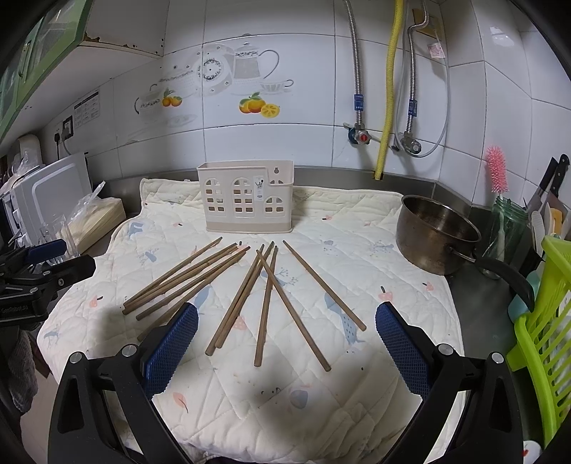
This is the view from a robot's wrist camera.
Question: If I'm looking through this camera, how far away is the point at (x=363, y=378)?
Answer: 7.6 inches.

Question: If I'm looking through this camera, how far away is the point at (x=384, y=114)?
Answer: 17.2 inches.

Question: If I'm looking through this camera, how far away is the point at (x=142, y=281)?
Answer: 12.7 inches.

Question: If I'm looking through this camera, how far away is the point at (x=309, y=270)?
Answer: 14.0 inches.

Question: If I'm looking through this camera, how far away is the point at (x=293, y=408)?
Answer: 6.7 inches.

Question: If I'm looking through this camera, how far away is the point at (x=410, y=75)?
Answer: 13.6 inches.

